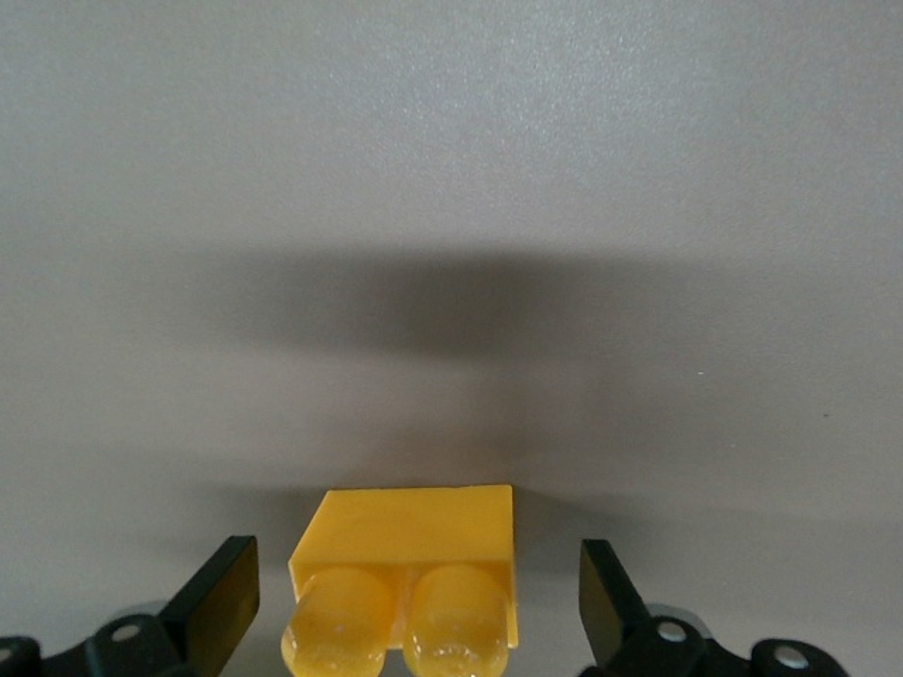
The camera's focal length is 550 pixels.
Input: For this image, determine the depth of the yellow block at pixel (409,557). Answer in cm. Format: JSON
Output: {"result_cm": 14.7}
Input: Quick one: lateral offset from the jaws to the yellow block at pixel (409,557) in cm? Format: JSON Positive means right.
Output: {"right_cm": -0.2}
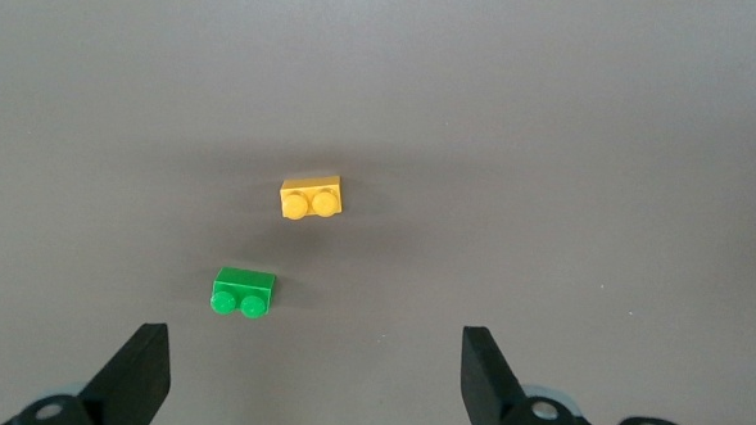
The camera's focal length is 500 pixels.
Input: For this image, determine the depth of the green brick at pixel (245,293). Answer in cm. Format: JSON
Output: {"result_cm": 53.1}
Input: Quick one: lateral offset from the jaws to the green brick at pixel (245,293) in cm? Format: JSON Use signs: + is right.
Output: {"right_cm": -10.1}
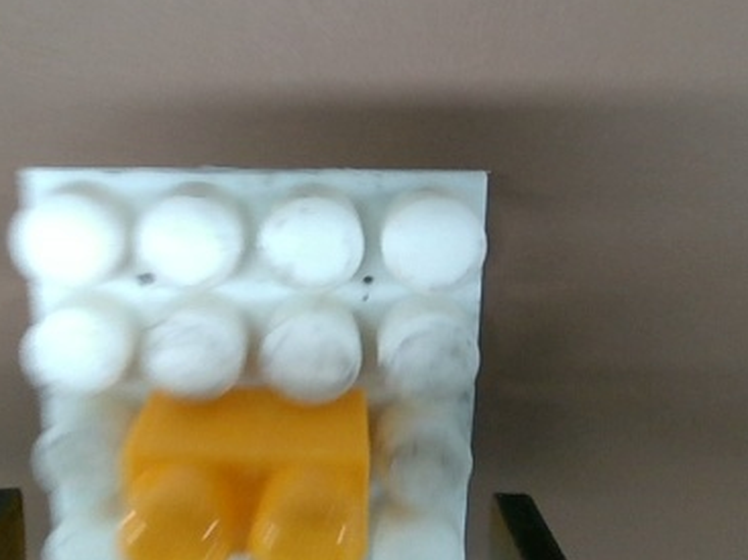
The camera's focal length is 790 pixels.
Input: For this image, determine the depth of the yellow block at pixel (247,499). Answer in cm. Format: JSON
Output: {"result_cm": 18.6}
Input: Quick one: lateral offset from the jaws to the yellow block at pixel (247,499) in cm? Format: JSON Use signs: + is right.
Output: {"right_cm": -0.4}
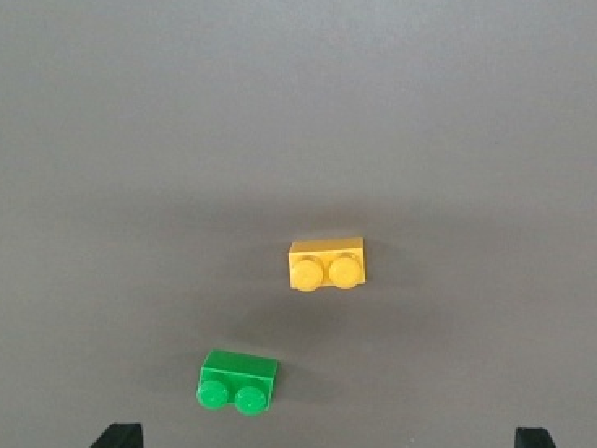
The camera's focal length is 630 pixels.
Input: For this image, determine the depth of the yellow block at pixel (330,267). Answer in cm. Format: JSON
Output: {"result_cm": 50.7}
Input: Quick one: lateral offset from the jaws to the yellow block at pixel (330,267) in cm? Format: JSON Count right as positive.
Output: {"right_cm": -2.4}
